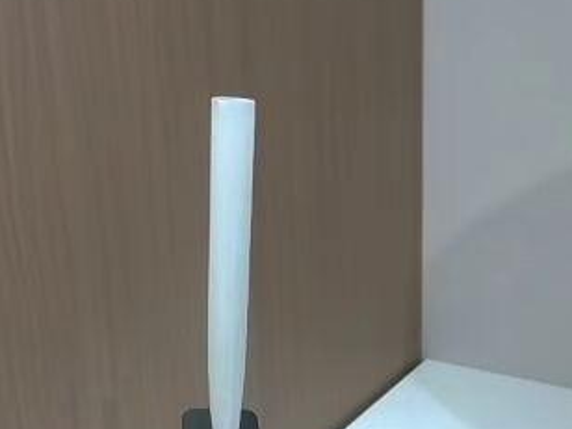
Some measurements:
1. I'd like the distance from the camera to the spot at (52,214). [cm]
36.4 centimetres
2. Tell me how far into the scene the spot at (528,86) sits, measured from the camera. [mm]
687 millimetres
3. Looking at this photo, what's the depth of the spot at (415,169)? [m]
0.739 metres
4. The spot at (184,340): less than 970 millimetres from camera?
yes
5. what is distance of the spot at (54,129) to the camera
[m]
0.361 metres
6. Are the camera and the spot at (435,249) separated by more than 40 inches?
no
